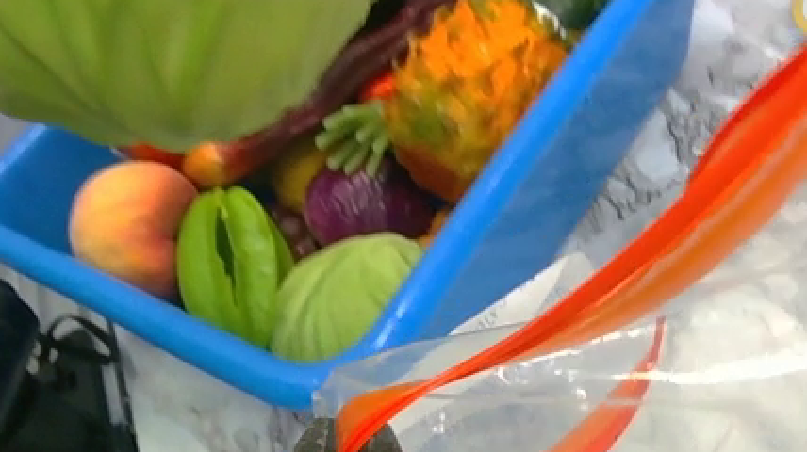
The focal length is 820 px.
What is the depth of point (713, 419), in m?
0.371
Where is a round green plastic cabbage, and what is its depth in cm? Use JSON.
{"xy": [138, 8], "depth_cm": 13.2}
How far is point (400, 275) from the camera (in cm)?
37.7
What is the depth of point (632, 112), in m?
0.460
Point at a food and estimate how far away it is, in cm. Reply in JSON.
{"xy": [132, 198], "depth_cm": 43.5}
